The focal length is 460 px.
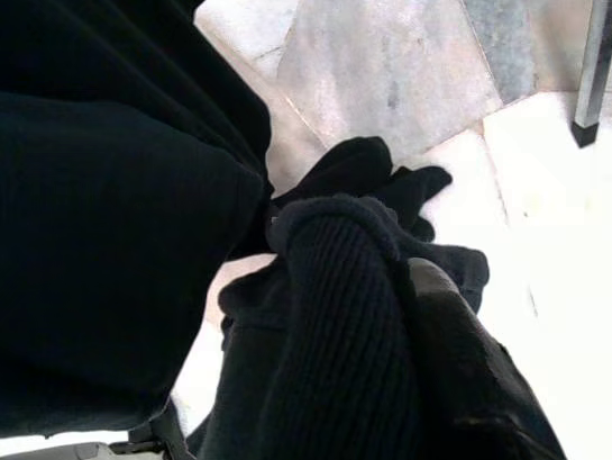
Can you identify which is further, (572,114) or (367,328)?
(572,114)

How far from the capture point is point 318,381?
62 mm

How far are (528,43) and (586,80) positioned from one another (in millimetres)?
108

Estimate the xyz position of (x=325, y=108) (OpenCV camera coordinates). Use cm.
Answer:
(2.9, -17.9, 66.9)

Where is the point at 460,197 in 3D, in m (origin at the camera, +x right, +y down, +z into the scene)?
(0.221, -0.046, 0.638)

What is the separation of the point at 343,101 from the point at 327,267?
623 millimetres

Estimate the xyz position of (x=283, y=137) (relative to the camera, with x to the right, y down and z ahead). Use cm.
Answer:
(-3.3, -13.8, 68.3)

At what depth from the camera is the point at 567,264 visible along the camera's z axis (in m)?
0.62

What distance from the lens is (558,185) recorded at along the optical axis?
621 millimetres

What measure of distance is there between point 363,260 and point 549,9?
2.341 ft

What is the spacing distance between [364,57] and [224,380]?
64.8cm

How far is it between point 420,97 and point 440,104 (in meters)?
0.03

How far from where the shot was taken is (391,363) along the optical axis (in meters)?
0.06

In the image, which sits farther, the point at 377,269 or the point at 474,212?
the point at 474,212

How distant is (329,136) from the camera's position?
0.67 meters

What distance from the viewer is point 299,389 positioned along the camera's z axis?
0.06 m

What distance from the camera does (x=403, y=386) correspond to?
61mm

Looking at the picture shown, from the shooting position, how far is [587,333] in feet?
2.03

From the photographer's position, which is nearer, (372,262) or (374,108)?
(372,262)

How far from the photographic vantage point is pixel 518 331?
622 millimetres

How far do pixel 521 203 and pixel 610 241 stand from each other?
0.429 feet
